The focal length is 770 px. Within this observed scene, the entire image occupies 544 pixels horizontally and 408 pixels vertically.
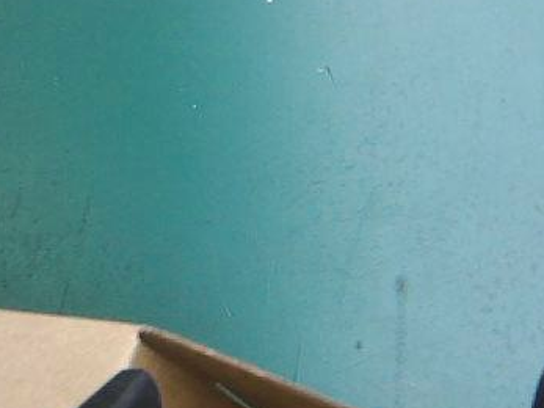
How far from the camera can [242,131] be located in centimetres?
46.7

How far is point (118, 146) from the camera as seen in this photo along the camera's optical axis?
0.487 metres

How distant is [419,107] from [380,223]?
75 mm

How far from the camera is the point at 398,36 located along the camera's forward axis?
0.465 meters

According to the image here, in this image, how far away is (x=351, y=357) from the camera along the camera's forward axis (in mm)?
391

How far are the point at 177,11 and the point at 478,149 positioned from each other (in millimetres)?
224

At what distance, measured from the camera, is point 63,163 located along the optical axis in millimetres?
493

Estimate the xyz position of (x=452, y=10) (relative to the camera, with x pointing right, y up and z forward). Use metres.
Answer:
(0.109, 0.117, 0.463)

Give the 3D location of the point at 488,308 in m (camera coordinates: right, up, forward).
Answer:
(0.108, -0.052, 0.381)

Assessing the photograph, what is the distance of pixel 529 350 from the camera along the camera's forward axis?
14.45 inches

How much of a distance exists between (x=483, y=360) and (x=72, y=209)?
10.08 inches

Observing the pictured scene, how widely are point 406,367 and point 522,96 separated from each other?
16.6 cm

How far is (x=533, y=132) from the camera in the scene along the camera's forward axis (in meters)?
0.415

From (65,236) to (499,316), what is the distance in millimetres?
255

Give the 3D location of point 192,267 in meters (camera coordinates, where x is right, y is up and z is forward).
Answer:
(-0.044, -0.036, 0.437)

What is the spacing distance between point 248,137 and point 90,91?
0.117 metres

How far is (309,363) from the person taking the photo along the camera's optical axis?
15.55 inches

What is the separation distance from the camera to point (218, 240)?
17.31 inches
